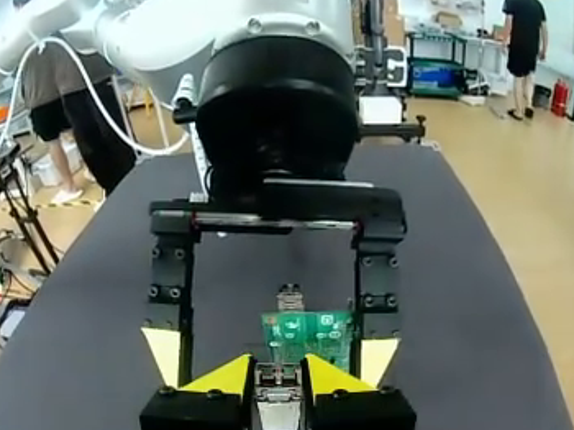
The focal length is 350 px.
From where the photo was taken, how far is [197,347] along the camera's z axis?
0.34m

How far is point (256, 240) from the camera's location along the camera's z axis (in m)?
0.49

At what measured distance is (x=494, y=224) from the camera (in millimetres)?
1575

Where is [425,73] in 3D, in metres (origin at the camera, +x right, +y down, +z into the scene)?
(1.451, -1.518, 3.241)

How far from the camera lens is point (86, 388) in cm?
29.7

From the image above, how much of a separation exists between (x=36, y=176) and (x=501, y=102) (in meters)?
4.76

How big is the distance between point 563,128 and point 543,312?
2.73m

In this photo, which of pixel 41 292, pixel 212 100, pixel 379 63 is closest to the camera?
pixel 212 100

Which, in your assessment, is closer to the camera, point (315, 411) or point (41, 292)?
point (315, 411)

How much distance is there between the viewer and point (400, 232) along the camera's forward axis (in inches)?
6.56

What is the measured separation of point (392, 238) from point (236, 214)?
0.262ft

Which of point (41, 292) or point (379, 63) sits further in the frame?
point (379, 63)

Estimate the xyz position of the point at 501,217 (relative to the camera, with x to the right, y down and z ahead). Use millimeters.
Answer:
(1149, 0, 1611)

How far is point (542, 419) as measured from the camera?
0.22 metres

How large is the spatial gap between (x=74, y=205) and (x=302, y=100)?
104.13 inches

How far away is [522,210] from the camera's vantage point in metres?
1.64

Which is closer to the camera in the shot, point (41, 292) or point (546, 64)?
point (41, 292)

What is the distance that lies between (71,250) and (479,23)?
4.44 metres

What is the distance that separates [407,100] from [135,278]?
3.40 metres

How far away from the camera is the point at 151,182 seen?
0.66m

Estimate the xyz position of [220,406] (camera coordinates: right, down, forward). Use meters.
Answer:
(-0.019, 0.053, 0.085)

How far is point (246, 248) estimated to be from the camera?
1.553 ft

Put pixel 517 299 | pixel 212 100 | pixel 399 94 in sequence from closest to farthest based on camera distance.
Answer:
pixel 212 100 < pixel 517 299 < pixel 399 94
